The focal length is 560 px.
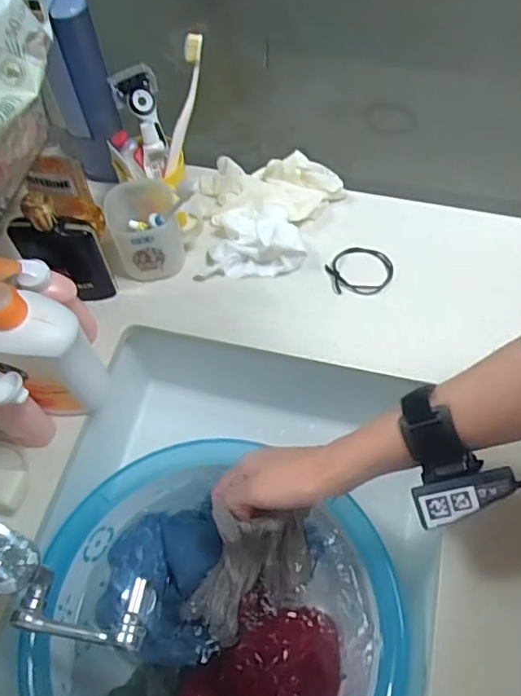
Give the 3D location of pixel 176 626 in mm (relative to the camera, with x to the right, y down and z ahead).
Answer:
(-79, 259, 522)

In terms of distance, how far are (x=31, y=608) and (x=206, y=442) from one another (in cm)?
21.4

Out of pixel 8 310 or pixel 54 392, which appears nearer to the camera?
pixel 8 310

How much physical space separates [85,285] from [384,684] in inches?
18.26

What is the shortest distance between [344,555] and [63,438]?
0.286m

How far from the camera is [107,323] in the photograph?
0.594m

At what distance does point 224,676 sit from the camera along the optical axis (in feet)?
1.575

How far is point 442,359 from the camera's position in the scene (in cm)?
55.9

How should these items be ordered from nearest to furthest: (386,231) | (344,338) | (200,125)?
(344,338), (386,231), (200,125)

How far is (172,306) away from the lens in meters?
0.599

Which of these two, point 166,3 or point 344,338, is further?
point 166,3

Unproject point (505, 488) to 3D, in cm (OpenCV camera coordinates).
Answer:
(16.9, 9.7, 39.0)

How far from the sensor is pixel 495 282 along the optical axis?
23.95 inches

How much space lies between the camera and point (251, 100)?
0.741 m

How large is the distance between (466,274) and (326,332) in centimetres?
17.4

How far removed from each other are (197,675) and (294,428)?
282mm

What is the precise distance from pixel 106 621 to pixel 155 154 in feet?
1.570

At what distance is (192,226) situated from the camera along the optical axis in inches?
24.37

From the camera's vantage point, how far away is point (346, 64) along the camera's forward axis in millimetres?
808

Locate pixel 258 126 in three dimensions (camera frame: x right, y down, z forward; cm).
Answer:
(-0.3, -29.7, 75.5)

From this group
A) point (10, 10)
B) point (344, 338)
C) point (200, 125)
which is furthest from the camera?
point (200, 125)

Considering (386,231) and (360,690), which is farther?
(386,231)

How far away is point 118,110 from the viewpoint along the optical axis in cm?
60.3
